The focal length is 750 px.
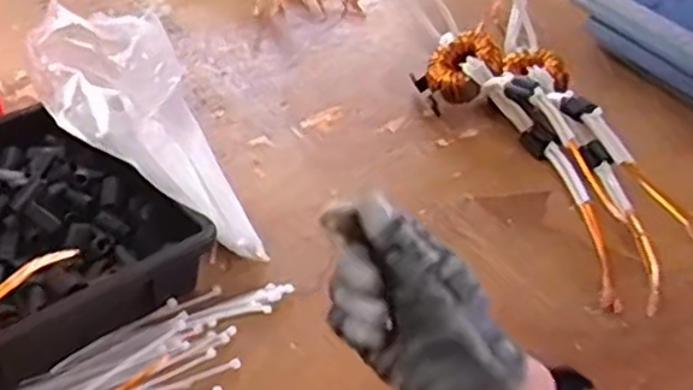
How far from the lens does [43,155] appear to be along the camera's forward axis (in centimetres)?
61.9

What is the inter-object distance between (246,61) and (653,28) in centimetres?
47.4

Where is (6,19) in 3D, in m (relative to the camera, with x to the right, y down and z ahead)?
(-0.424, -0.219, 0.916)

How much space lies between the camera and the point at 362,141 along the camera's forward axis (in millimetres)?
802

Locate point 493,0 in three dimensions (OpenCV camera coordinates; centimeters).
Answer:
(20.2, -26.8, 109.0)

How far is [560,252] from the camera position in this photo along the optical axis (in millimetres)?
704

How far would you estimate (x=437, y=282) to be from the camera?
0.391m

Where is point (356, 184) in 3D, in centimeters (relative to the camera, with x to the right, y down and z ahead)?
(0.9, -0.9, 72.9)

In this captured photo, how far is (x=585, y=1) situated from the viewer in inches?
39.26

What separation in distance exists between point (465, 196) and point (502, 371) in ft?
1.242

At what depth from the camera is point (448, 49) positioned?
86.1 centimetres

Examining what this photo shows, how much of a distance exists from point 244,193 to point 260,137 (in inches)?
4.15

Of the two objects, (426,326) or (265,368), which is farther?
(265,368)

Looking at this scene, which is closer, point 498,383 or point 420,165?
point 498,383

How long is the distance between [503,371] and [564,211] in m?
0.389

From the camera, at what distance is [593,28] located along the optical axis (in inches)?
39.05

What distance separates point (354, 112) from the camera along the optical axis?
843 millimetres

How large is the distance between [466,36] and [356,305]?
52.1 centimetres

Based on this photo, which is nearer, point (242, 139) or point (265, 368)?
point (265, 368)

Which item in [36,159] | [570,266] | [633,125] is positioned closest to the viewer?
[36,159]

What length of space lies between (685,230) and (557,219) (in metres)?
0.108

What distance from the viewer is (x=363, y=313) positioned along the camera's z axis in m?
0.405

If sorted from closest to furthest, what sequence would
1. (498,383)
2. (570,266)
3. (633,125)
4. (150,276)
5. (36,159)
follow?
(498,383)
(150,276)
(36,159)
(570,266)
(633,125)
